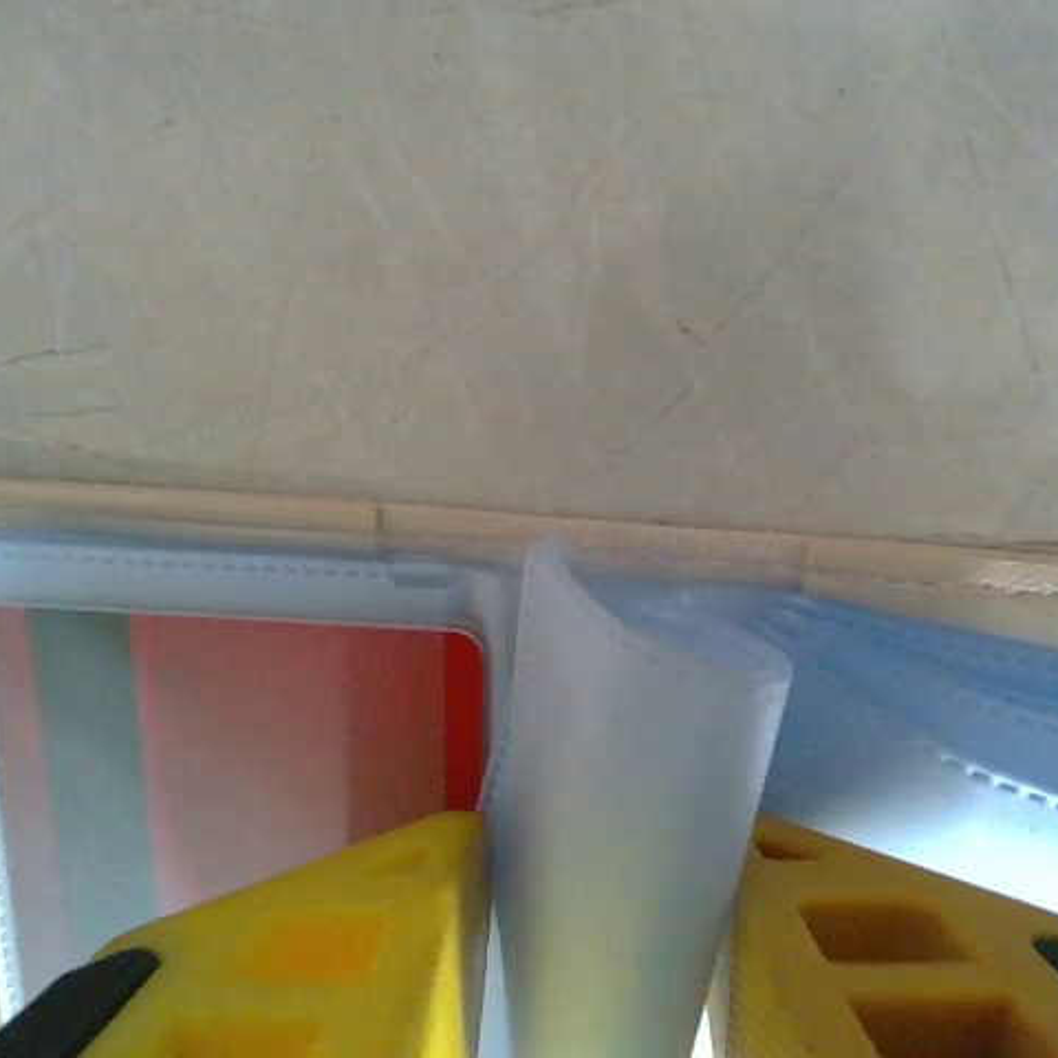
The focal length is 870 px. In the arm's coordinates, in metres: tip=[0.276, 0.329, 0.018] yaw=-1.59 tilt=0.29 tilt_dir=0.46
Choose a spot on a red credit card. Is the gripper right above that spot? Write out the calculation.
Red credit card: at (303, 717)
Going straight down, the gripper lands at: (592, 858)
Offset right in the image ≈ -0.032 m
Offset up in the image ≈ 0.015 m
Image right, in the arm's axes = (cos(yaw), sin(yaw)) = (cos(-1.59), sin(-1.59)) = (-0.019, -1.000)
Image up, in the arm's axes = (-sin(yaw), cos(yaw)) = (1.000, -0.019)
Move = offset right · image right + offset up · image up = -0.032 · (-0.019, -1.000) + 0.015 · (1.000, -0.019) = (0.016, 0.032) m
Goal = tip + move = (0.276, 0.329) + (0.016, 0.032) = (0.292, 0.361) m
Length of the move = √(0.016² + 0.032²) = 0.036 m
Lined up (within 0.02 m)? 0.036 ≥ 0.02, so no
